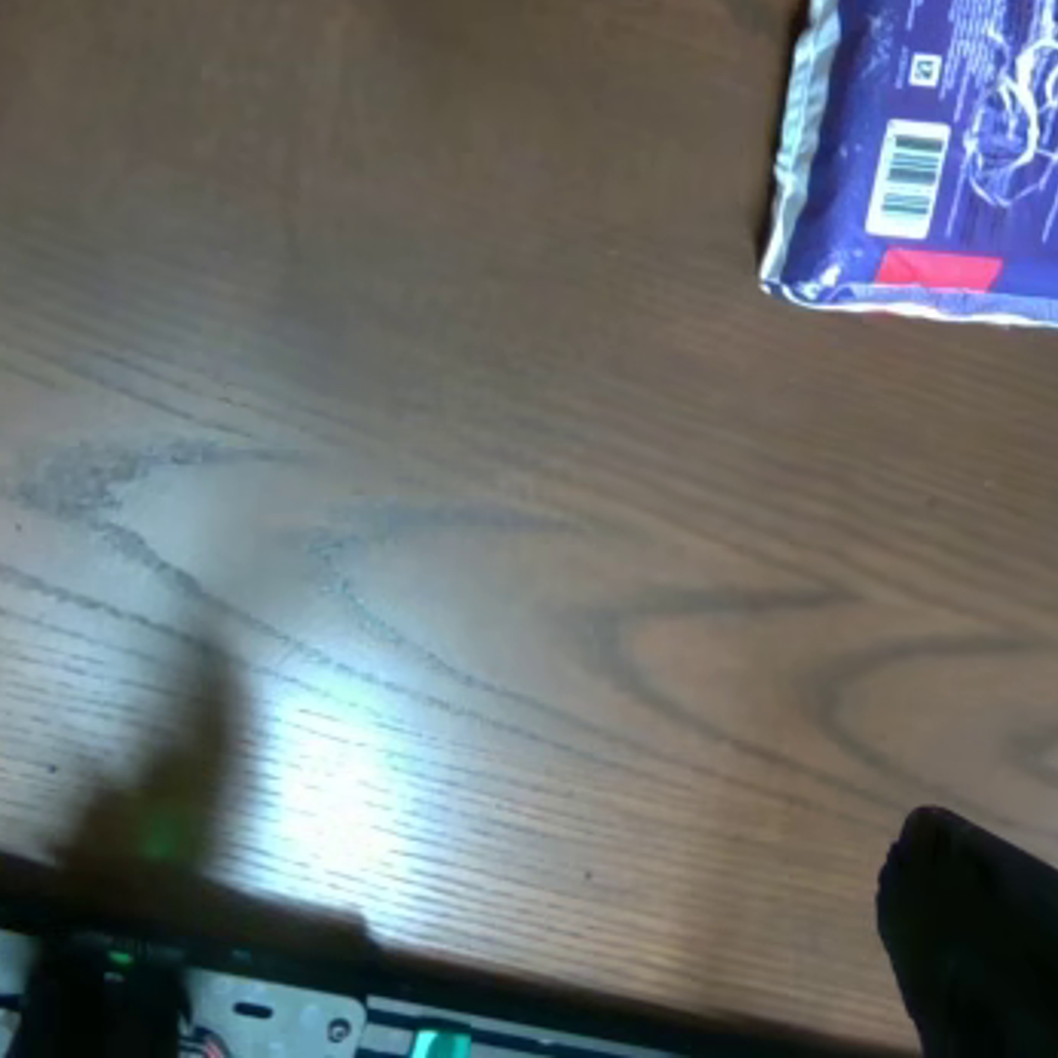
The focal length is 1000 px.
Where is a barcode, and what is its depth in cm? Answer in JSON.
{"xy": [918, 139], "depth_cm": 29.2}
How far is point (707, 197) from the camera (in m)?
0.35
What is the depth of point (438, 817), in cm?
40.1
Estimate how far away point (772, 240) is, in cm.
33.9
